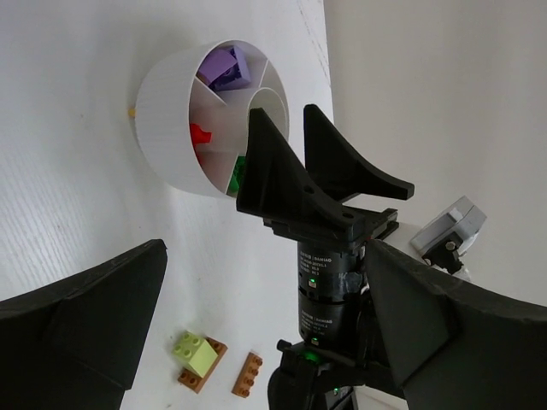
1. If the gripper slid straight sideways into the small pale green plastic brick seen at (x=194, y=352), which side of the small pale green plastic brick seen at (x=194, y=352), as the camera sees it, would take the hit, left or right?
right
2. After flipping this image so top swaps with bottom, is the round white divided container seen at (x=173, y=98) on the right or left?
left
